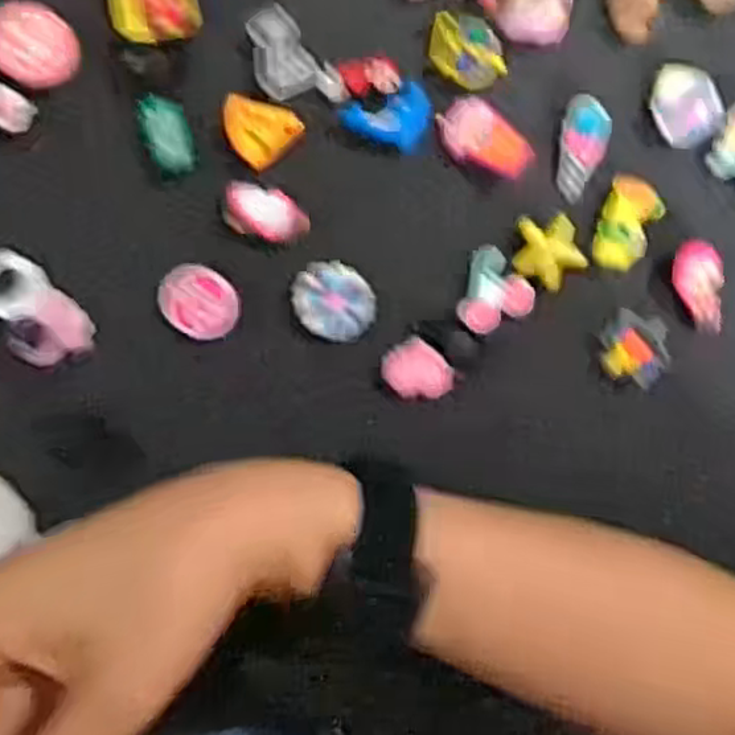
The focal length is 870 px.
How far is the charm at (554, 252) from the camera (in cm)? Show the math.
Opposite edges: (557, 213), (557, 291)
Physical size ≈ 3.0 cm
Size in the image = 291 - 213 = 78 px
Depth = focal length × physical size / size in the image = 870 × 3.0 / 78 = 33.5 cm
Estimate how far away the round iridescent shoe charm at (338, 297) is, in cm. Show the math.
Opposite edges: (289, 300), (377, 300)
Physical size ≈ 3.3 cm
Size in the image = 377 - 289 = 88 px
Depth = focal length × physical size / size in the image = 870 × 3.3 / 88 = 32.6 cm
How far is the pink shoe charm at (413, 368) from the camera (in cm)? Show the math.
Opposite edges: (379, 371), (455, 371)
Physical size ≈ 2.9 cm
Size in the image = 455 - 379 = 76 px
Depth = focal length × physical size / size in the image = 870 × 2.9 / 76 = 33.2 cm
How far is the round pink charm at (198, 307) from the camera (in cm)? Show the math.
Opposite edges: (156, 302), (240, 302)
Physical size ≈ 3.1 cm
Size in the image = 240 - 156 = 84 px
Depth = focal length × physical size / size in the image = 870 × 3.1 / 84 = 32.1 cm
